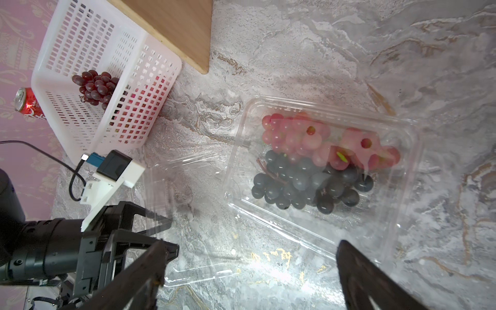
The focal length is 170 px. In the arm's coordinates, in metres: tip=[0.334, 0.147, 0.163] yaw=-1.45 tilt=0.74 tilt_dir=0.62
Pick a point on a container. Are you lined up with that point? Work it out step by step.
Container: pixel (365, 224)
Going straight down, the gripper lands at: (295, 212)
Error right in the picture ≈ 0.079 m
Error up in the picture ≈ -0.008 m
Picture right, in the arm's axes = (cos(yaw), sin(yaw)) = (cos(-1.45), sin(-1.45)) = (0.121, -0.993)
Picture up, in the arm's axes = (-sin(yaw), cos(yaw)) = (0.993, 0.121)
Move = error right * picture right + error up * picture up = 0.079 * (0.121, -0.993) + (-0.008) * (0.993, 0.121) = (0.002, -0.079) m
New position = tip + move = (0.334, 0.147) + (0.002, -0.079) = (0.336, 0.068) m
Distance to move = sqrt(0.002^2 + (-0.079)^2) = 0.079 m
Lined up (within 0.02 m)? 0.079 >= 0.02, so no
